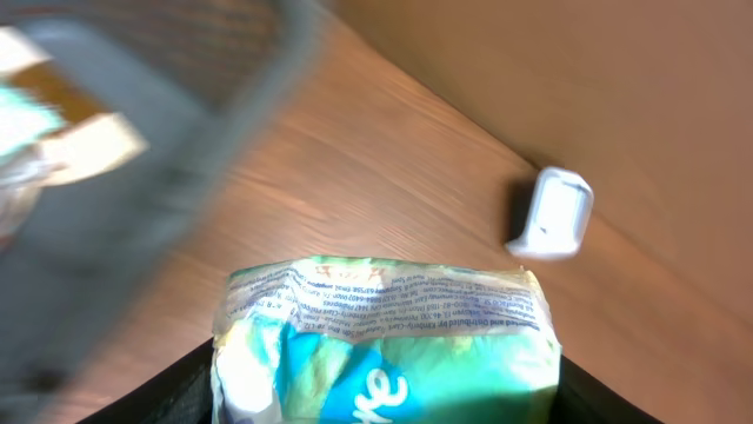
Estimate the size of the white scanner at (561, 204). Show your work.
Actual span ≈ 13.7 cm
Edge pixels: (538, 258), (576, 173)
Apparent span = √((576 − 538)² + (258 − 173)²) = 93 px
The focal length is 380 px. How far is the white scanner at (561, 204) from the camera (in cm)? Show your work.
Distance = focal length × actual span / apparent span = 380 × 13.7 / 93 = 56.0 cm
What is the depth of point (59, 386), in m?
0.35
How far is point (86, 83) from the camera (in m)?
0.39
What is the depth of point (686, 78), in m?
0.41
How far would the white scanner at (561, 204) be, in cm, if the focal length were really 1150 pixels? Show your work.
Distance = focal length × actual span / apparent span = 1150 × 13.7 / 93 = 169.4 cm
